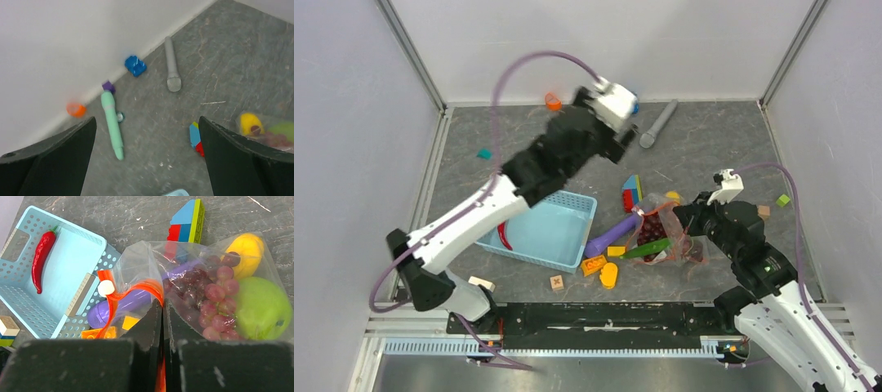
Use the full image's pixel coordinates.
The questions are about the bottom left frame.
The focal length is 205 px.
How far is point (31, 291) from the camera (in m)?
0.519
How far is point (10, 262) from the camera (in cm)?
49.0
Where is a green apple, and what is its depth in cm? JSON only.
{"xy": [261, 307], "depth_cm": 23.4}
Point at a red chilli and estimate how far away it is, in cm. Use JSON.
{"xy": [40, 257], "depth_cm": 51.5}
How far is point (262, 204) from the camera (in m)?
0.337
